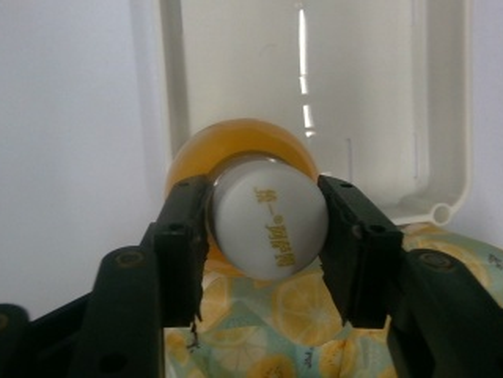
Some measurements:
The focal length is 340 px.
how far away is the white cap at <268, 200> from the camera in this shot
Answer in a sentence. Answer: From where the picture was taken, the white cap at <268, 200> is about 9 cm away.
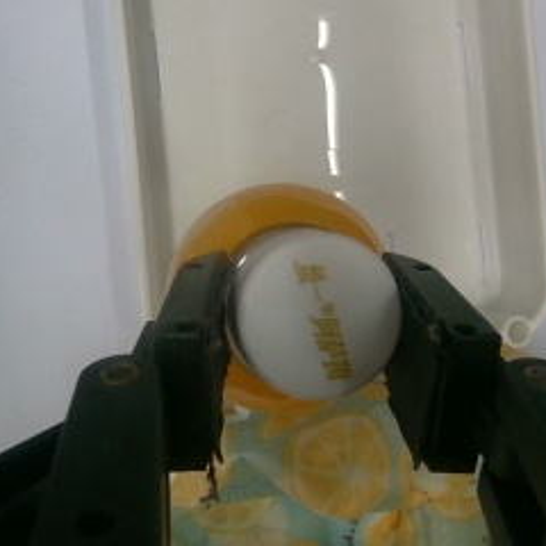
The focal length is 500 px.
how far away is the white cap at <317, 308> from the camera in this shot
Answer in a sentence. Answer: From where the picture was taken, the white cap at <317, 308> is about 9 cm away.
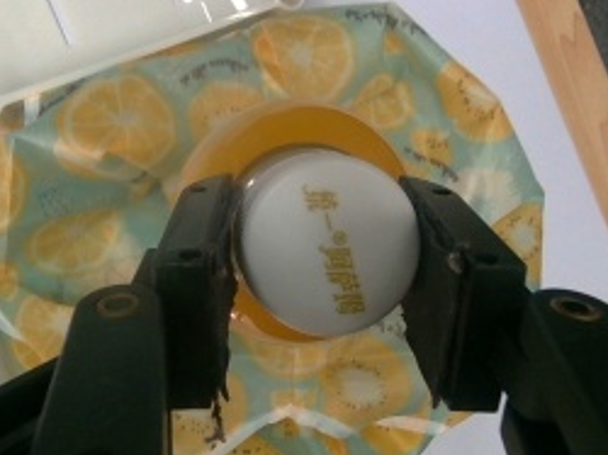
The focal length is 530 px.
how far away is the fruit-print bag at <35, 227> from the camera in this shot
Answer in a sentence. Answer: From where the picture was taken, the fruit-print bag at <35, 227> is about 24 cm away.
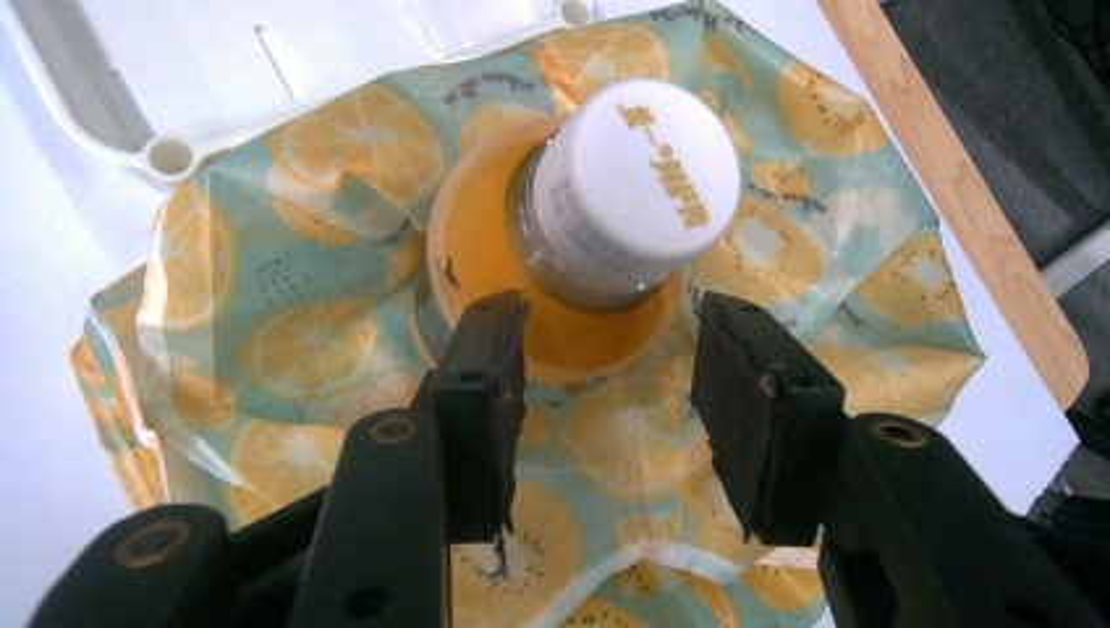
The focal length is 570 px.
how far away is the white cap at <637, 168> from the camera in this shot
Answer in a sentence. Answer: From where the picture was taken, the white cap at <637, 168> is about 7 cm away.
